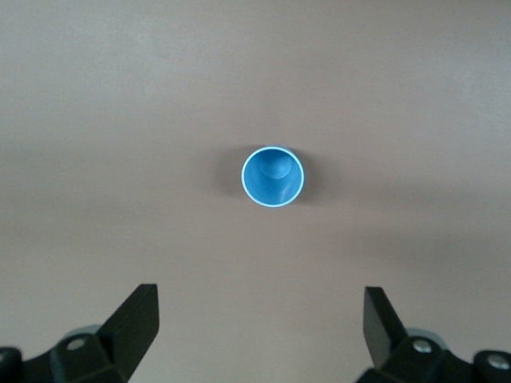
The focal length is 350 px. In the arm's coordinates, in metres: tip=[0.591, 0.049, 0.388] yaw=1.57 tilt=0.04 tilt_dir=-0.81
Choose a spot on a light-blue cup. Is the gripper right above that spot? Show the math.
Light-blue cup: pixel (273, 177)
Where the gripper would land: (285, 167)
Offset right in the picture ≈ -0.019 m
Offset up in the picture ≈ -0.015 m
Picture right, in the arm's axes = (cos(yaw), sin(yaw)) = (cos(1.57), sin(1.57)) = (0.001, 1.000)
Picture up, in the arm's axes = (-sin(yaw), cos(yaw)) = (-1.000, 0.001)
Move = offset right × picture right + offset up × picture up = -0.019 × (0.001, 1.000) + (-0.015) × (-1.000, 0.001) = (0.015, -0.019) m
New position = tip + move = (0.591, 0.049) + (0.015, -0.019) = (0.606, 0.030) m
Distance to move = √(0.015² + (-0.019)²) = 0.024 m
Lined up (within 0.02 m)? 0.024 ≥ 0.02, so no
